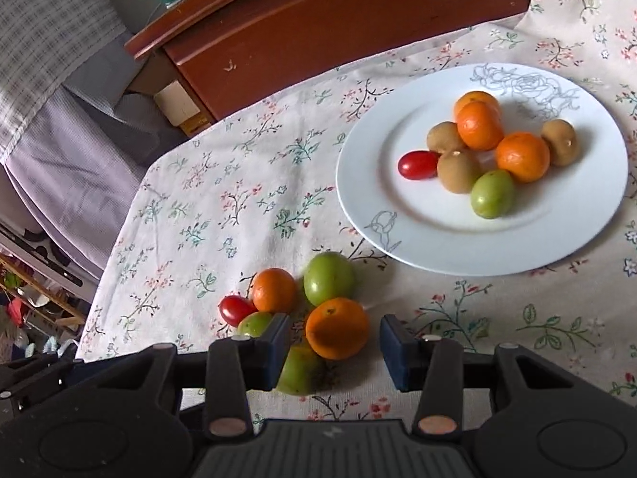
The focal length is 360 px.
Q: Would the right arm have the shorter reach to the small red tomato at (417, 164), if arms stood at the photo's left and right edges?
a. no b. yes
A: b.
Q: If we cropped this photo down to only its left half, would the white plate at (426, 226) still be in it?
a. no b. yes
A: a.
Q: Scanning the photo from top to bottom, do you reach the small red tomato at (417, 164) after the orange at (338, 326)?
a. yes b. no
A: b.
Q: With sorted(objs, key=lambda o: -o.x), would the small red tomato at (417, 164) appear after or before a detection at the image's centre column?
a. after b. before
A: b.
